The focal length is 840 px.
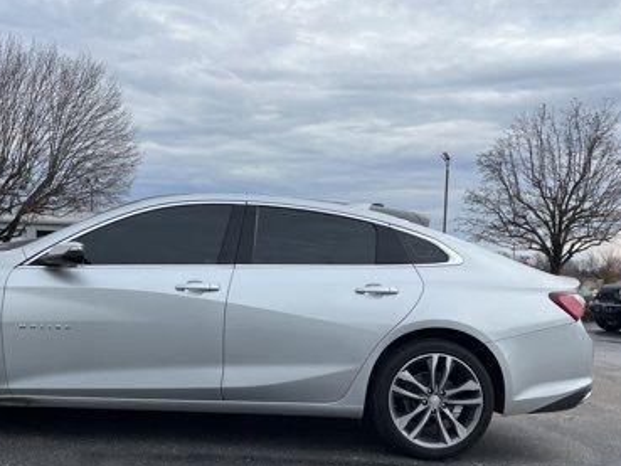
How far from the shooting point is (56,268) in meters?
4.97

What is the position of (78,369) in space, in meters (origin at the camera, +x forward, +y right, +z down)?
(4.88, -1.39, 0.81)

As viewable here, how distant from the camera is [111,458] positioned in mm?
4625

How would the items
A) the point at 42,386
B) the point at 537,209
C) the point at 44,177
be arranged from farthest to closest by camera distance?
the point at 537,209, the point at 44,177, the point at 42,386

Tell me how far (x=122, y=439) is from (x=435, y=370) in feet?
6.43

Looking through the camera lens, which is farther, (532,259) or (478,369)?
(532,259)

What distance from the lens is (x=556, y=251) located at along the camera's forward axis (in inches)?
1406

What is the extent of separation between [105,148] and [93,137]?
578 mm

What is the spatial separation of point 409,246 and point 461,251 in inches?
13.1

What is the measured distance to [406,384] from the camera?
499 centimetres

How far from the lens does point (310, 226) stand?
5.24 meters

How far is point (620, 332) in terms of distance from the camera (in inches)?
881

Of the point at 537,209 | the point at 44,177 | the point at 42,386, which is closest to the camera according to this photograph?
the point at 42,386

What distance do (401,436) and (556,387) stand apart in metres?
0.98

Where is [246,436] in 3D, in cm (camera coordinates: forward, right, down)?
(537, -42, 133)

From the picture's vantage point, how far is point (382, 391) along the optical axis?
4.97 metres

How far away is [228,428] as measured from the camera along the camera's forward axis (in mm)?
5561

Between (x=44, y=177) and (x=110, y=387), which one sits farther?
(x=44, y=177)

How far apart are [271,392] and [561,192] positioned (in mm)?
32641

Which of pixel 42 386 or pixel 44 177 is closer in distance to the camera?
pixel 42 386

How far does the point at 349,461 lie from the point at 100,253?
77.3 inches

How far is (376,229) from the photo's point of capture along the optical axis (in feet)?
17.3

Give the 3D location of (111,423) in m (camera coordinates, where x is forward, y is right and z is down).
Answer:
(5.47, -1.33, 1.28)
